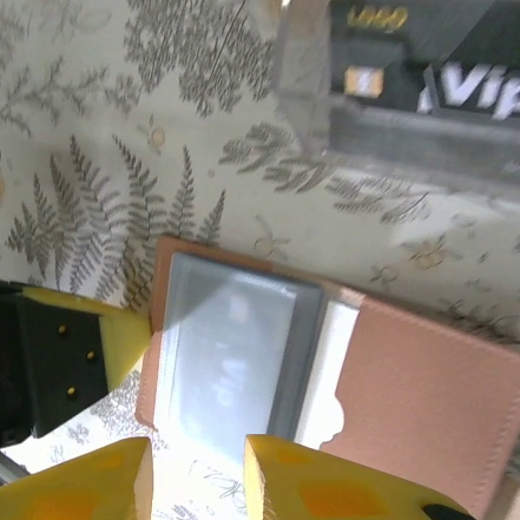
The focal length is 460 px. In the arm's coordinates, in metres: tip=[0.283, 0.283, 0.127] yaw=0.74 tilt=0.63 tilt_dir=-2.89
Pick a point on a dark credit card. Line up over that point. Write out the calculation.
Dark credit card: pixel (473, 89)
Spot straight below the gripper: (339, 336)
Offset right in the image ≈ 0.040 m
Offset up in the image ≈ 0.081 m
Image right, in the arm's axes = (cos(yaw), sin(yaw)) = (cos(0.74), sin(0.74)) = (0.738, 0.674)
Image up, in the arm's axes = (-sin(yaw), cos(yaw)) = (-0.674, 0.738)
Move = offset right * image right + offset up * image up = 0.040 * (0.738, 0.674) + 0.081 * (-0.674, 0.738) = (-0.025, 0.087) m
Goal = tip + move = (0.283, 0.283) + (-0.025, 0.087) = (0.258, 0.370) m
Distance to move = sqrt((-0.025)^2 + 0.087^2) = 0.091 m
Already lined up (within 0.02 m)? 0.091 >= 0.02, so no
